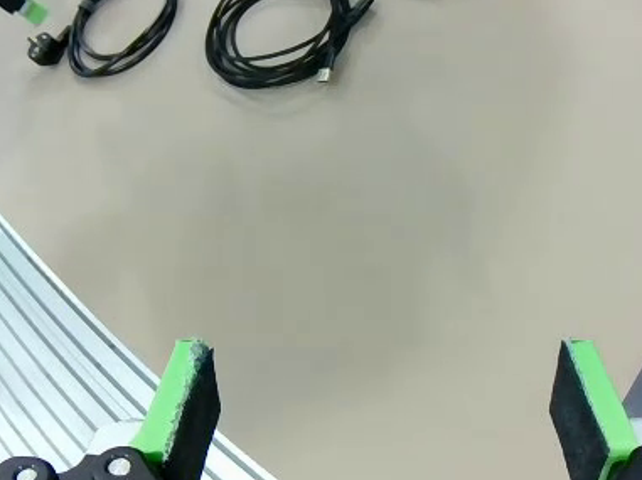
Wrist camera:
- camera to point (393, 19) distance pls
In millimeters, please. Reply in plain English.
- The picture puts point (393, 19) at a depth of 546 millimeters.
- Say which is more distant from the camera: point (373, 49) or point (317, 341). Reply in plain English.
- Out of point (373, 49) and point (317, 341), the one further from the camera is point (373, 49).
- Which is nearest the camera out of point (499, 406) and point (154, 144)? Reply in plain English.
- Of point (499, 406) and point (154, 144), the lower depth value goes to point (499, 406).
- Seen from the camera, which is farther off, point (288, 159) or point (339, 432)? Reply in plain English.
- Of point (288, 159) and point (339, 432), the one sitting further away is point (288, 159).
